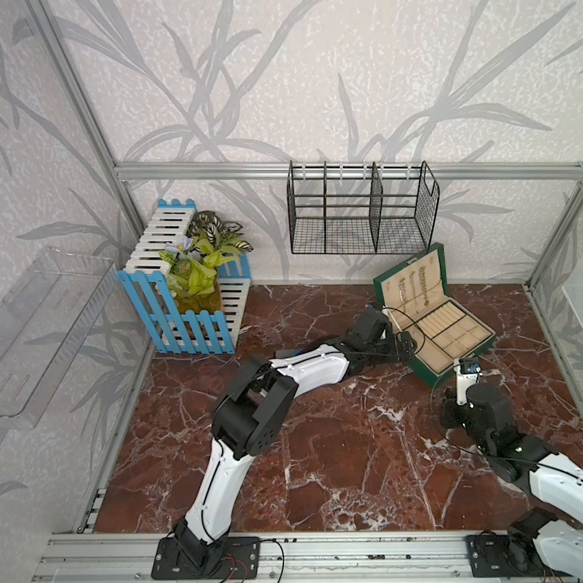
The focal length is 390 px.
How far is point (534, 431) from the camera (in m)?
0.92
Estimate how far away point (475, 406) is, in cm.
64.8
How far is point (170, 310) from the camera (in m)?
0.93
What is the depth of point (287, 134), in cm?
91.6
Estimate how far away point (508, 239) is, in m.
1.16
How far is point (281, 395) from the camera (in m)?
0.55
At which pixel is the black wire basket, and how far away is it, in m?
(334, 209), 1.078 m
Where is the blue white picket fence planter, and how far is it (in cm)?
(145, 281), 86.7 cm
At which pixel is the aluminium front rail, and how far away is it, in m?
(94, 559), 0.763 m
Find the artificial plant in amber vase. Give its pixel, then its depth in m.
(195, 263), 0.899 m
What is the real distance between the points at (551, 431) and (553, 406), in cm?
7.1
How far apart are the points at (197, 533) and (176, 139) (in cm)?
84.4
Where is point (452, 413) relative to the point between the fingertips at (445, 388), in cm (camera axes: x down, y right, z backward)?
2.9, -1.5, 9.9
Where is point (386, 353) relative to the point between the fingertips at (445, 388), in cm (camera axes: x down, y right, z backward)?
-7.7, -12.9, -2.2
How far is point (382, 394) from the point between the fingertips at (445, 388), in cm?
18.0
